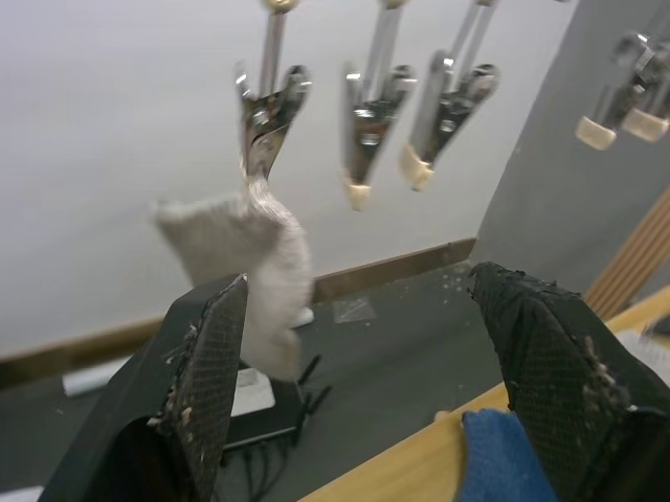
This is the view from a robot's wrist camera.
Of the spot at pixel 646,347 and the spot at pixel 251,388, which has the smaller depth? the spot at pixel 646,347
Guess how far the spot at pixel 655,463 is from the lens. around 5.6 centimetres
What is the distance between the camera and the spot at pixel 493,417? around 26.5 centimetres
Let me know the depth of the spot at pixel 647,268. around 50.6 centimetres
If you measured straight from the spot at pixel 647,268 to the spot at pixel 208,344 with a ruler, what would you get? around 60.0 centimetres
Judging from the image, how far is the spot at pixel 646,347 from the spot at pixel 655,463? around 36.1 centimetres
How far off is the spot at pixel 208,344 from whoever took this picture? around 7.0 centimetres
